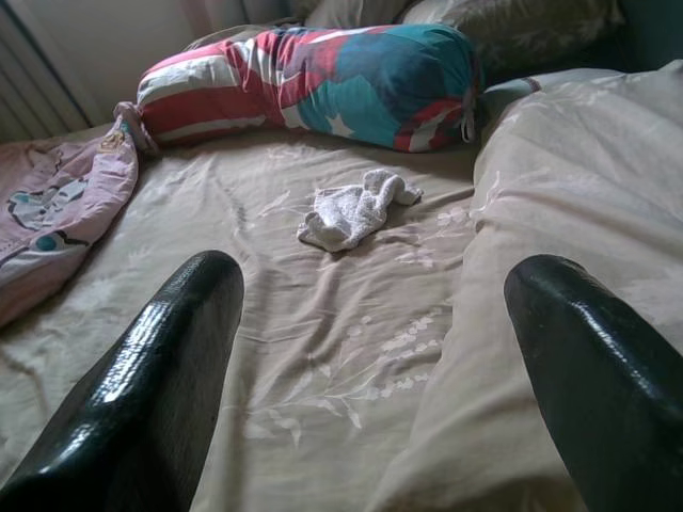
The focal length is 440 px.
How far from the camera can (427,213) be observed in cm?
62.3

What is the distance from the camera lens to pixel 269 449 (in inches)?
15.07

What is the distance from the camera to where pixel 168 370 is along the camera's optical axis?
62mm

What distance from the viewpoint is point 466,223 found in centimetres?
58.4

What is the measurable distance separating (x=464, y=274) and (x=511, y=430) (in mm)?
191

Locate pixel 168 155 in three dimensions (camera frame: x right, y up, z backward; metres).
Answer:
(-0.420, 0.243, -1.019)

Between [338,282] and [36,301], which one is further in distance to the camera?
[36,301]

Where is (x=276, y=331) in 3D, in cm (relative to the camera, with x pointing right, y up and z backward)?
(-7.8, -8.7, -50.0)

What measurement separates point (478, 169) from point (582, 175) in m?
0.207

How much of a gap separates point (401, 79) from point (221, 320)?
640 mm

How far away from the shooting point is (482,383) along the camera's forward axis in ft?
0.907

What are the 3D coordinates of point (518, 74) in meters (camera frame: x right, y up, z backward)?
(0.349, 0.366, -0.850)

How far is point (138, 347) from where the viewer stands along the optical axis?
0.209 feet

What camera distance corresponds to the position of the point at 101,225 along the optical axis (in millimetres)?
779

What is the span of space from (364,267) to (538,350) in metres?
0.476

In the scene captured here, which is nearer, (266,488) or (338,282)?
(266,488)

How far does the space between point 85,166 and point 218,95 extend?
0.385 metres

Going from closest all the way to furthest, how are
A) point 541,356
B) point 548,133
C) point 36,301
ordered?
point 541,356 → point 548,133 → point 36,301

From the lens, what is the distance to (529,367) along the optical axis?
0.094 metres

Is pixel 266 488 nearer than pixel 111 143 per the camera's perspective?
Yes

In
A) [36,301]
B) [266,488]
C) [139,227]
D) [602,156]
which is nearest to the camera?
[266,488]

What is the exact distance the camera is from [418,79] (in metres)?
0.646

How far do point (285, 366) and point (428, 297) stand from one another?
179mm
